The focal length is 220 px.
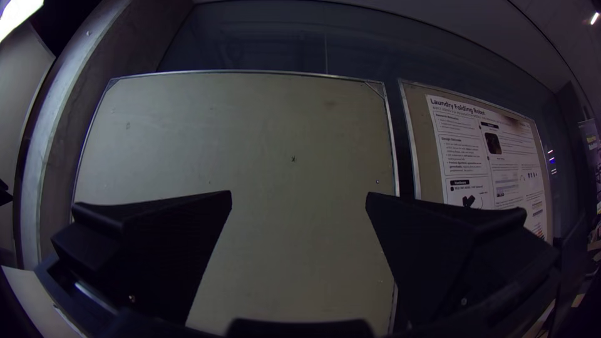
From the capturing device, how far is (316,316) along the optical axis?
0.530m

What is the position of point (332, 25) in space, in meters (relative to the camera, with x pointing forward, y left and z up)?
(1.679, -0.287, 1.028)

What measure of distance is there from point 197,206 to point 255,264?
649mm

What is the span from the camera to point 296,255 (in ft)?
2.035

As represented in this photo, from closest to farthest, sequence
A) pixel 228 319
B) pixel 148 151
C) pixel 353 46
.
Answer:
pixel 228 319 < pixel 148 151 < pixel 353 46

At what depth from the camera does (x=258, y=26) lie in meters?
1.653

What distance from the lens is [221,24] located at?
167.7 centimetres

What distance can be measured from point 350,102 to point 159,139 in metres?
0.806

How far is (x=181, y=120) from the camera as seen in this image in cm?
79.6

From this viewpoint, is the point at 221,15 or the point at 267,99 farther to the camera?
the point at 221,15

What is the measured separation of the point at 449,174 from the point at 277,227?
0.697 metres

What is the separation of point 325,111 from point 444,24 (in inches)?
84.74

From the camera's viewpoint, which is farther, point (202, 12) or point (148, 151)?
point (202, 12)

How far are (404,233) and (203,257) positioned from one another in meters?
0.082

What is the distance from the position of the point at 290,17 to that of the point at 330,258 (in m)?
1.884

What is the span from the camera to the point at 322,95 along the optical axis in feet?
2.840

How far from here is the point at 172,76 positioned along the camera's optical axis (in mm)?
890

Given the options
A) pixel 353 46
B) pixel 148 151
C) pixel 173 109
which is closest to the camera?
pixel 148 151

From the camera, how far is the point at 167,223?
0.187ft

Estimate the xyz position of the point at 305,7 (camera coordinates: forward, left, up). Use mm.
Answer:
(1794, -62, 1311)

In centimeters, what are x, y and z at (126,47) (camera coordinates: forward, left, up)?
(123.1, 145.3, 79.8)

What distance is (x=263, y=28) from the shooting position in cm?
164.3

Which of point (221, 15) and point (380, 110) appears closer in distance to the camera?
point (380, 110)
